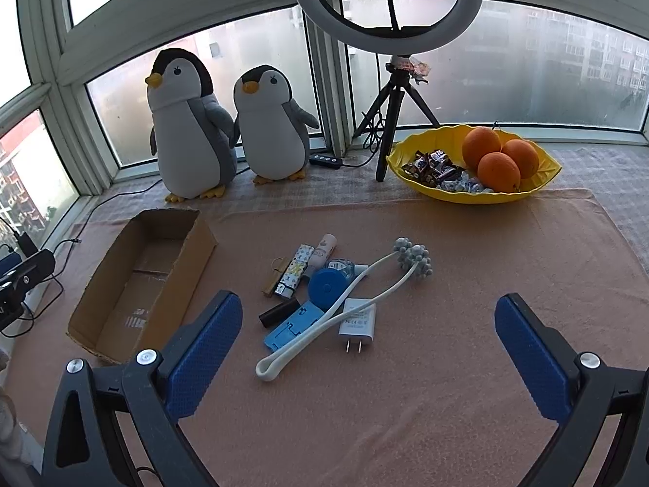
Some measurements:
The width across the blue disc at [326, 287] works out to 4.1 centimetres.
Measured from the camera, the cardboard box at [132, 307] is 33.5 centimetres away.
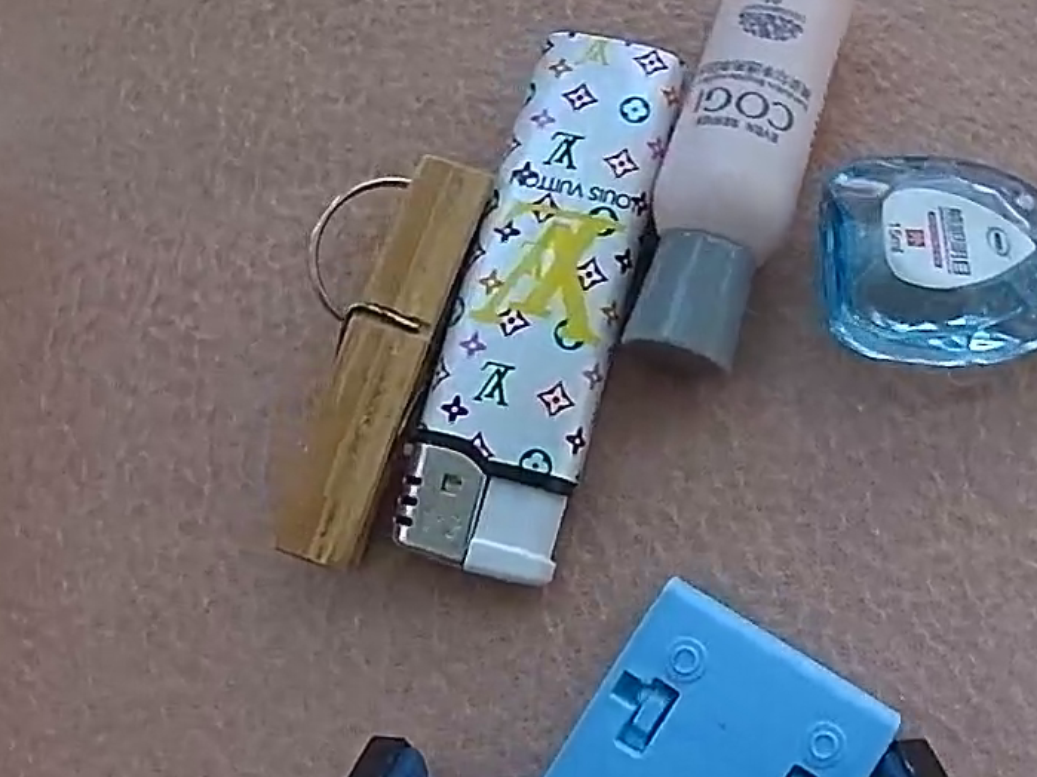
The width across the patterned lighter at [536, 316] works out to 2.3 centimetres.
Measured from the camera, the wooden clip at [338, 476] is 11.9 centimetres away.
